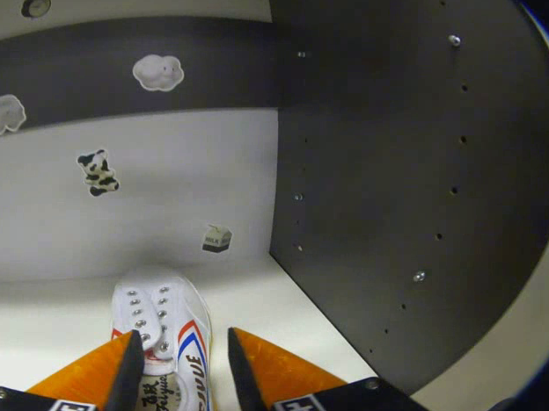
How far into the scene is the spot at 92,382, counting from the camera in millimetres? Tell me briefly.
72 mm from the camera.
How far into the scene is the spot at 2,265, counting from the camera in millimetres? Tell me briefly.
218 mm from the camera.
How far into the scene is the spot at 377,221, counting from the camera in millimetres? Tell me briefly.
209 mm from the camera.
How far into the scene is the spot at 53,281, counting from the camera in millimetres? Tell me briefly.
262 mm from the camera.
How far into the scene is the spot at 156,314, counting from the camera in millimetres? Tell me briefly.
202 mm from the camera.
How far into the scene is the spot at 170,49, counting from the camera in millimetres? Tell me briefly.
233 mm from the camera.
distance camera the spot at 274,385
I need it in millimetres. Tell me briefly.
Roughly 89 mm.
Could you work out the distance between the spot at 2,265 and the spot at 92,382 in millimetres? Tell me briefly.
306 mm
